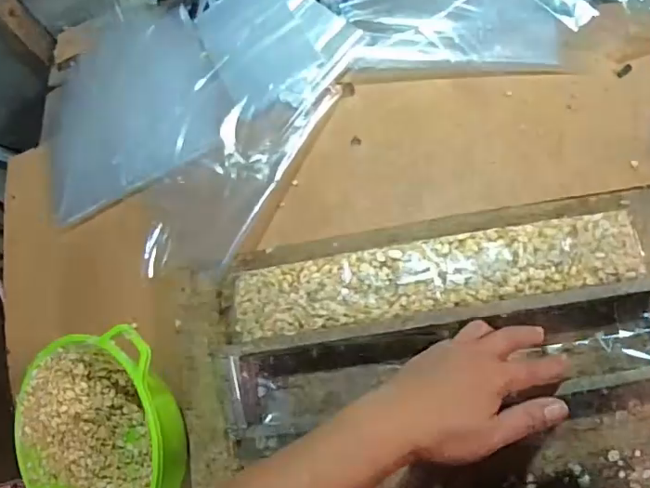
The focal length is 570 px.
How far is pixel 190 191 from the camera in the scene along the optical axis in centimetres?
63.6

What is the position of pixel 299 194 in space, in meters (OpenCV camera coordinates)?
(-0.027, -0.052, 0.603)

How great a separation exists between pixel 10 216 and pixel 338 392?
520mm

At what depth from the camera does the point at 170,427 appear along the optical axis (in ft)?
1.689

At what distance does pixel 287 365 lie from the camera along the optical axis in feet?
1.792

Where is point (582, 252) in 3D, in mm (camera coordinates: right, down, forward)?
(216, 5, 450)

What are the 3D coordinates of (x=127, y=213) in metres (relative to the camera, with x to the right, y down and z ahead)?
(-0.237, -0.040, 0.651)

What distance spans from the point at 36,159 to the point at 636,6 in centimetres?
78.1

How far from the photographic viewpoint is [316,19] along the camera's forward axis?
0.641 metres

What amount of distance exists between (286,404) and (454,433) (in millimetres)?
212

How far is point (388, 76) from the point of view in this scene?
1.985ft

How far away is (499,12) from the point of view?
573mm

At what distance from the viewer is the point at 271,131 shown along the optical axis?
0.619 meters

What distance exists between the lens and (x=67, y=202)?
676 mm

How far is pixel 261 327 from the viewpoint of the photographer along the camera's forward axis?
520 mm
